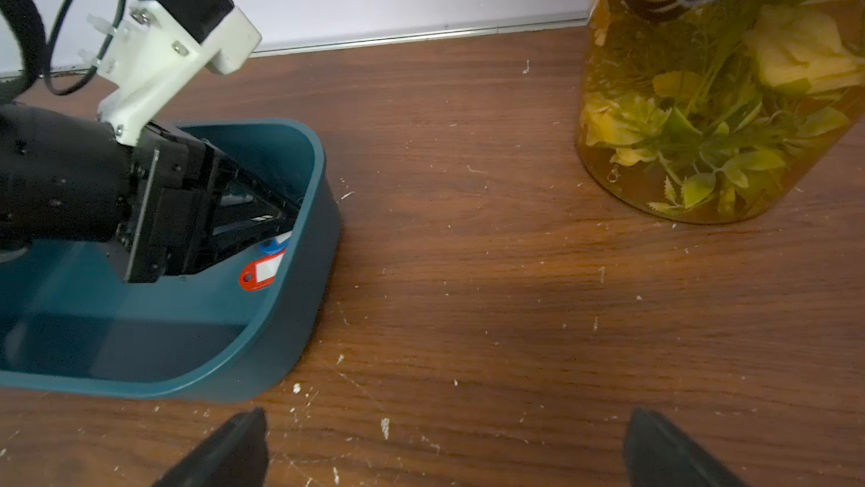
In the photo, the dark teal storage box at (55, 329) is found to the left of the gripper.
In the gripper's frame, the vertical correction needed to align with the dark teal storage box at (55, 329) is 105 mm down.
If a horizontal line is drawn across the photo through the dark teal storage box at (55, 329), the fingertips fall below it.
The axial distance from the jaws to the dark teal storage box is 149 mm.
